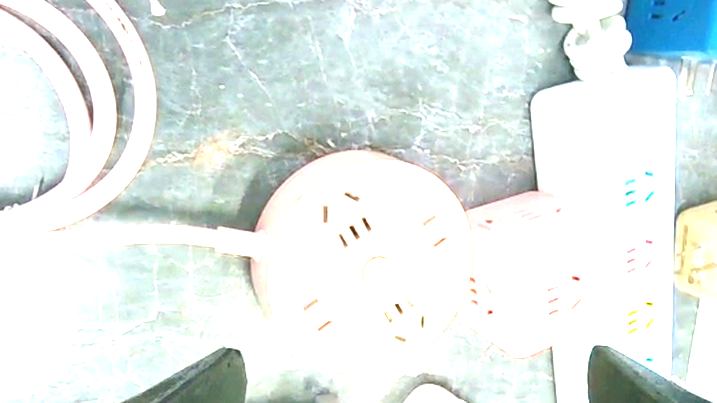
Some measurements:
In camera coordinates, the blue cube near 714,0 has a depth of 27.6 centimetres.
